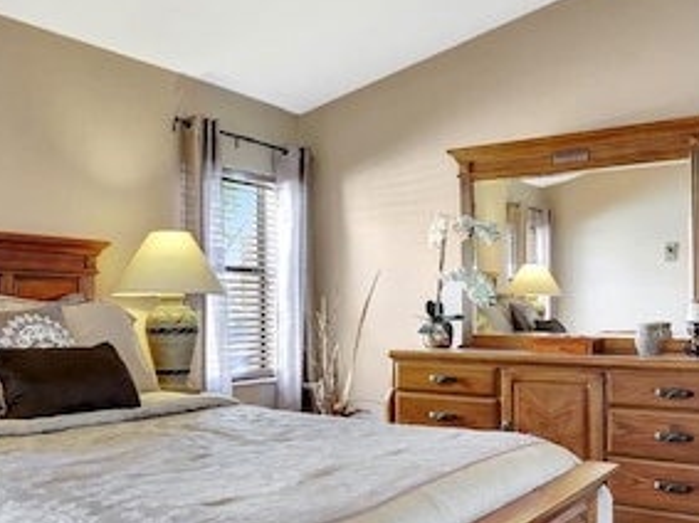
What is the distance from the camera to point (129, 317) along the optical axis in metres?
3.11

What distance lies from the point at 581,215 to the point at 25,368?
9.86 ft

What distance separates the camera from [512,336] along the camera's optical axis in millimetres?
4416

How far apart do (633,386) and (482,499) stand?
2.08m

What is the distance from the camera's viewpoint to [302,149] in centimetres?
514

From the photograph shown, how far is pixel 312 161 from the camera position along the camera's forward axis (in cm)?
518

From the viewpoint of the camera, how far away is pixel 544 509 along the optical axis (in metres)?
1.87

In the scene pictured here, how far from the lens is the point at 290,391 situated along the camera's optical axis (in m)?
4.76

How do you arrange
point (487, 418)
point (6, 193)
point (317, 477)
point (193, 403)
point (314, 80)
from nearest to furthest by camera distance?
point (317, 477), point (193, 403), point (6, 193), point (487, 418), point (314, 80)

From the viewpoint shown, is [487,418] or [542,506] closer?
[542,506]

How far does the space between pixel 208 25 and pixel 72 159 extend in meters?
0.95

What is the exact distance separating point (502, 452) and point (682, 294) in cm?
231

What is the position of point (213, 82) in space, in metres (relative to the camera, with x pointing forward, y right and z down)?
(4.42, -0.81, -1.05)

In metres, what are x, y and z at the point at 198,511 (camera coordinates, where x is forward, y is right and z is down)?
(1.30, -0.27, 0.45)

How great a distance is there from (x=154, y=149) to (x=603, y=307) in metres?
2.46

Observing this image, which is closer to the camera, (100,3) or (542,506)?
(542,506)

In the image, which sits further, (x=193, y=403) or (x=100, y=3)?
(x=100, y=3)

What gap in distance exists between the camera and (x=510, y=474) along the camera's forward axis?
6.36 ft

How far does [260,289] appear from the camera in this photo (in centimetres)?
472

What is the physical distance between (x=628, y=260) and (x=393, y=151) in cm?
149

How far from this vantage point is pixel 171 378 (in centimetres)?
354

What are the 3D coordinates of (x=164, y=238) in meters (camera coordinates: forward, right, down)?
(3.60, -0.91, -0.12)

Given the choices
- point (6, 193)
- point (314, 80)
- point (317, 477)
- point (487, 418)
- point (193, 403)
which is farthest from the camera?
point (314, 80)
